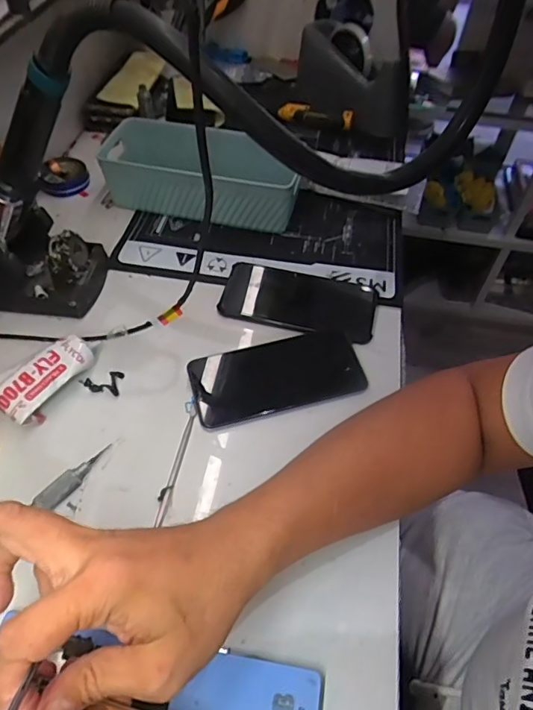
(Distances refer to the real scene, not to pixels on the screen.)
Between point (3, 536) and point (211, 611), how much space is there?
11.1 cm

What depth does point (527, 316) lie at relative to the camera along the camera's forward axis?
163.2 centimetres

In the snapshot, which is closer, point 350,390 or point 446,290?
point 350,390

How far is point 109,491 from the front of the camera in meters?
0.414

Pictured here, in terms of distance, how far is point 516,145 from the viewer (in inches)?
54.01

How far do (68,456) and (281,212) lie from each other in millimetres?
363

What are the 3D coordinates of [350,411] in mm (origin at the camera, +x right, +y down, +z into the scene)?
(79, 53, 470)

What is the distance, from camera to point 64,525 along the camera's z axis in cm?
26.0

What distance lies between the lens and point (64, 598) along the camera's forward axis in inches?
9.06

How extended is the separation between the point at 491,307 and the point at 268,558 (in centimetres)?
152.8

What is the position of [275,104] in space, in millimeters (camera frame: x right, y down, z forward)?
(16, -460, 912)

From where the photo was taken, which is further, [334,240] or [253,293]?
[334,240]

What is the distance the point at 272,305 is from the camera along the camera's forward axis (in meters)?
0.532

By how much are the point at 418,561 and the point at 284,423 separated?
9.79 inches

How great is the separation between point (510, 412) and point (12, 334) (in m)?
0.466

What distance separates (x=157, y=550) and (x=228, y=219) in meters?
0.449

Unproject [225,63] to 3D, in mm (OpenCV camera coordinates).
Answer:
(-83, -586, 995)

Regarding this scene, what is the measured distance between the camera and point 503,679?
36.0 centimetres

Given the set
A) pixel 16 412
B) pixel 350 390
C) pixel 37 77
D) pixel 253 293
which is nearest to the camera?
pixel 37 77

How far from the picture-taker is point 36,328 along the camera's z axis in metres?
0.518

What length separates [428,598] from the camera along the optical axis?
0.535 m

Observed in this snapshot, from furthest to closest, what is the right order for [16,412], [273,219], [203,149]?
1. [273,219]
2. [16,412]
3. [203,149]

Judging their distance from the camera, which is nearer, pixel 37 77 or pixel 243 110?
pixel 243 110
